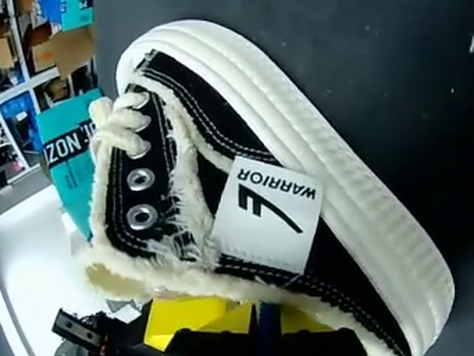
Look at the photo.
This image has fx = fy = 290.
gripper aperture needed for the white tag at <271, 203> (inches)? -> My estimate is 1.4 in.
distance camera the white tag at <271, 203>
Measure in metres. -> The depth is 0.106 m.
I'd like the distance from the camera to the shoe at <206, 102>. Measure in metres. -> Roughly 0.128 m.
